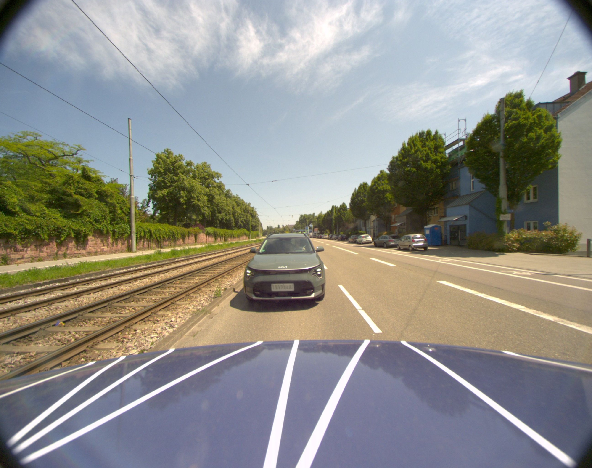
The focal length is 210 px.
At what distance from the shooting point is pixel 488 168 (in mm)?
15485

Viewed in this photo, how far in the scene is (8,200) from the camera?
1065 cm

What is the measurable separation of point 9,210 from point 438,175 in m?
32.4

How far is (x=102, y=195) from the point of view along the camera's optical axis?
15.8 m

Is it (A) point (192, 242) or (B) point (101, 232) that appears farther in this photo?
(A) point (192, 242)

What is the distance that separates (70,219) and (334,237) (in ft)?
164

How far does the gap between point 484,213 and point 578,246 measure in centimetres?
572

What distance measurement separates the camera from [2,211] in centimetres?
1060

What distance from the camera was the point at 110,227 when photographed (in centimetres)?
1618

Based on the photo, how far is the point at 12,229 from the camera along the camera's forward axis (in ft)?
34.0

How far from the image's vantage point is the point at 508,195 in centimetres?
1516

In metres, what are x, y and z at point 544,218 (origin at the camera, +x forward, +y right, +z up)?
(15.13, 18.02, 1.30)

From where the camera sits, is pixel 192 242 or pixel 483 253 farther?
pixel 192 242

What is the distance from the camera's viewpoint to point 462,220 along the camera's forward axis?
19.6m

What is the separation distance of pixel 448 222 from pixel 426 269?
1638 centimetres

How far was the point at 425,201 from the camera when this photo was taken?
77.0 feet

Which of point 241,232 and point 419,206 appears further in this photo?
point 241,232

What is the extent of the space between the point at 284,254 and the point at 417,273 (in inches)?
208

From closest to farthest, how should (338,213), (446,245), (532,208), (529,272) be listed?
(529,272), (532,208), (446,245), (338,213)

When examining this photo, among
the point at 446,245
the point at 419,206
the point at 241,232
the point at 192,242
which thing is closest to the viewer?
the point at 446,245

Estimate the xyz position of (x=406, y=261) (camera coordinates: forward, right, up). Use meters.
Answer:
(11.50, 6.08, -1.42)

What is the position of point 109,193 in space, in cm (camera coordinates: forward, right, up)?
(1599, -1442, 328)

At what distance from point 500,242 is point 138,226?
95.9 feet
